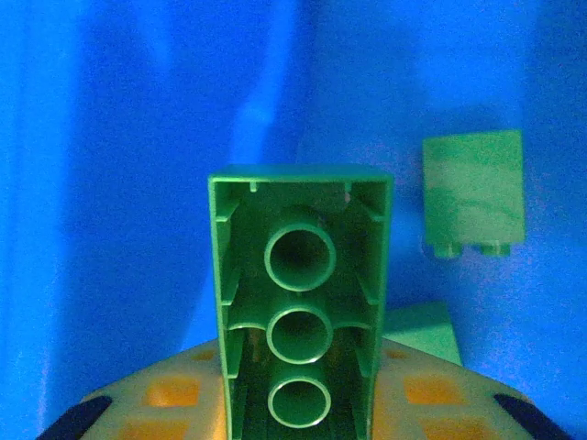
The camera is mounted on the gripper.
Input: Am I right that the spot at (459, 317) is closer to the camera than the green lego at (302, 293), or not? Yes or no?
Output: no
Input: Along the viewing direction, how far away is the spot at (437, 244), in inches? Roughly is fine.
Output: approx. 5 in
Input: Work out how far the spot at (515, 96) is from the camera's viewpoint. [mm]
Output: approx. 132 mm
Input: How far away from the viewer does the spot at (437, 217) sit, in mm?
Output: approx. 127 mm
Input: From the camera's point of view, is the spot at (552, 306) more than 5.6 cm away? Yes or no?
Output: yes
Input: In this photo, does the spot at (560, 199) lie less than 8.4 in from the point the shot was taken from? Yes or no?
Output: yes
